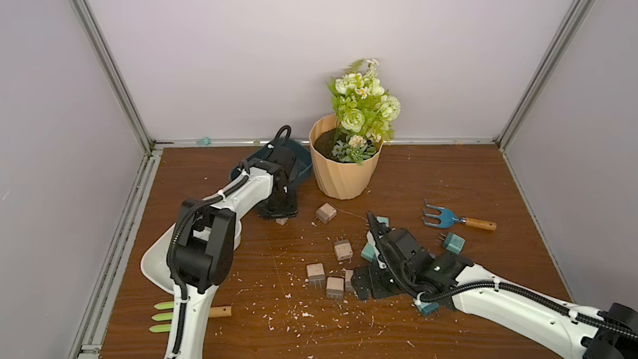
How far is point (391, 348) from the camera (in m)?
0.83
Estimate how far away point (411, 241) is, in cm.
65.7
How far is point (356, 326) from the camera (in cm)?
85.8
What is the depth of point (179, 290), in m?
0.61
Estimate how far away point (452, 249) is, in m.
0.97
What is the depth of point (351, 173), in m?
0.96
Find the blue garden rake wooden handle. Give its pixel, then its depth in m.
(448, 218), 1.047 m
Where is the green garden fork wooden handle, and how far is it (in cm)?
(215, 312), 86.5 cm
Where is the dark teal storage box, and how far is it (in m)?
(302, 155), 1.127 m
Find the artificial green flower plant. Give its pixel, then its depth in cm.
(366, 112), 92.1 cm
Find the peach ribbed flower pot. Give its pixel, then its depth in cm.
(340, 179), 99.1 cm
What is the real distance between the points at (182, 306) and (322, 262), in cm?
41.9
